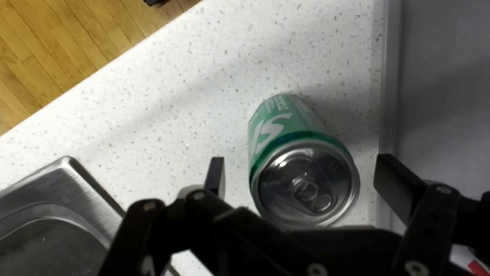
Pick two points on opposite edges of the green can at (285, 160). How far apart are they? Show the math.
Physical size ≈ 5.2 cm
Opposite edges: (248, 162), (352, 159)
Size in the image = sqrt((352 - 248)^2 + (162 - 159)^2) = 104 px
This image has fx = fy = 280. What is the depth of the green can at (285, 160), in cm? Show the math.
Distance from the camera = focal length * physical size / size in the image = 280 * 5.2 / 104 = 14.0 cm
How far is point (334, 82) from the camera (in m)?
0.229
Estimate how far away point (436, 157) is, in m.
0.246
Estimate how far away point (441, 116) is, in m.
0.235
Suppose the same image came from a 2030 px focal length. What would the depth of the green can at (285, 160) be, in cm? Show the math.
Distance from the camera = focal length * physical size / size in the image = 2030 * 5.2 / 104 = 101.5 cm
